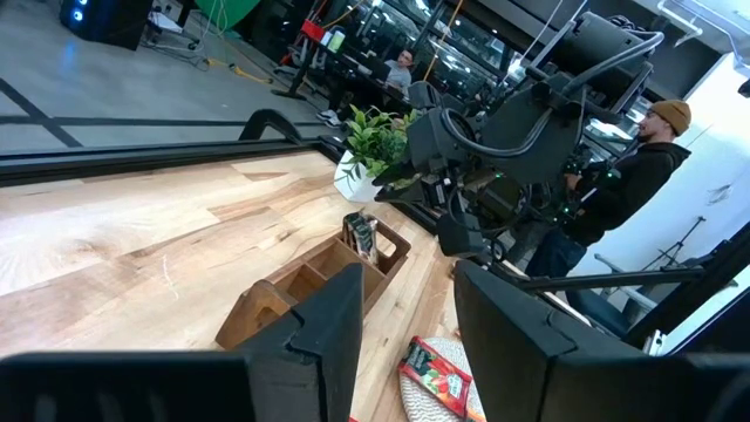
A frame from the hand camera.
Would the fingertips overshoot the level of the wooden tray at pixel (300,277) were the gripper moved 340 mm forward along its axis? True or false? true
Relative to the wooden tray at pixel (300,277), where is the red sachet at pixel (425,367) along the camera's left/right, up/down and forward/back axes? right: 116 mm; down: 94 mm; forward: 34 mm
